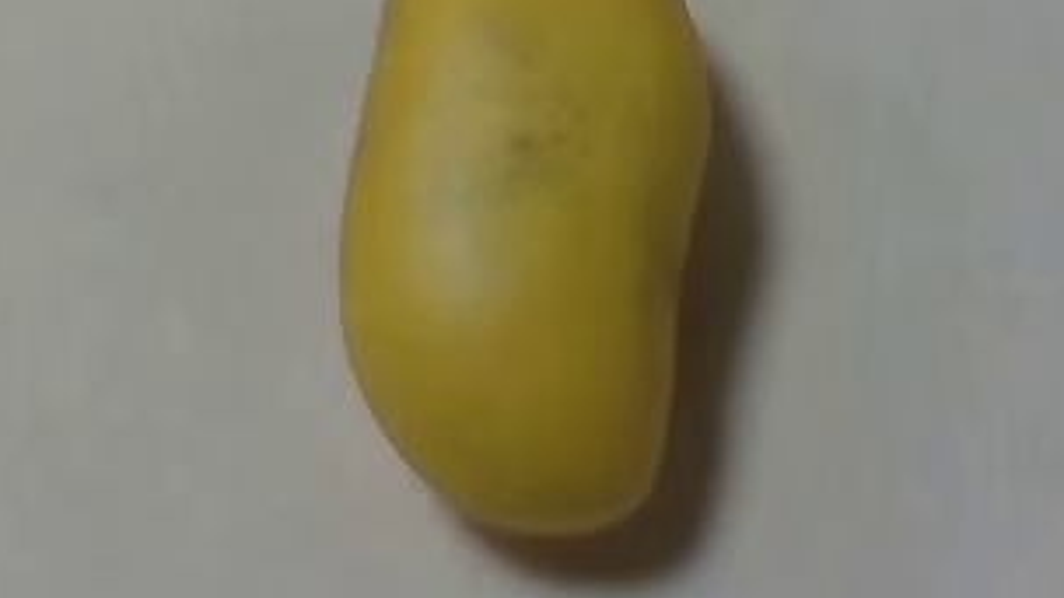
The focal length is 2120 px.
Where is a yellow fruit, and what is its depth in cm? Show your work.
Pixel: (519, 187)
Endpoints: (348, 176), (694, 224)
Span in the image = sqrt((694 - 348)**2 + (224 - 176)**2) = 349 px
Real span ~ 5.9 cm
Depth = focal length * real span / span in the image = 2120 * 5.9 / 349 = 35.8 cm
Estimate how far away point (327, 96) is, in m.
0.438
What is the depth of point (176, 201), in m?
0.425
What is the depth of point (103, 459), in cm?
39.2
